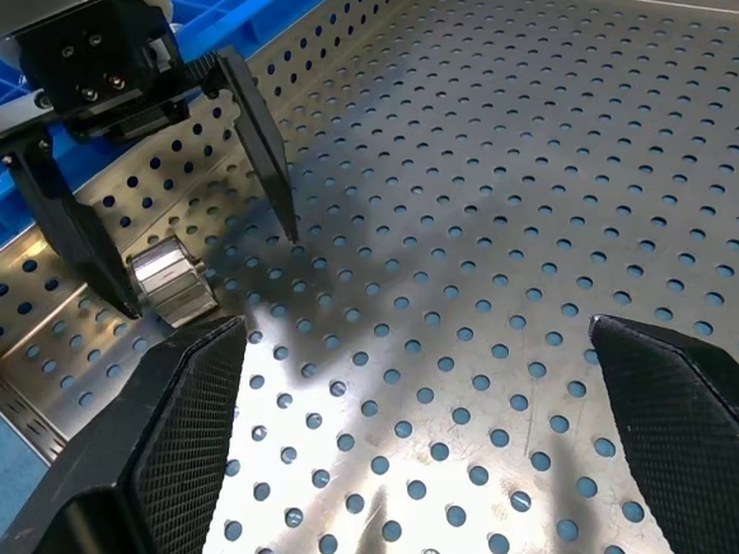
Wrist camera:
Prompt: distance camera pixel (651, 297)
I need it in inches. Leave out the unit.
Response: 7.9

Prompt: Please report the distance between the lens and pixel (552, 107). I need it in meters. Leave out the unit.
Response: 0.278

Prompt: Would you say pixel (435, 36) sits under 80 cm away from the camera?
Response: Yep.

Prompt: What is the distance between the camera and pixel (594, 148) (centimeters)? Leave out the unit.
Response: 25.4

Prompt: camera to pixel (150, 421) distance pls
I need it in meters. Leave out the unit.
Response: 0.062

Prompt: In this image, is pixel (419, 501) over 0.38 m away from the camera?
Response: Nope.

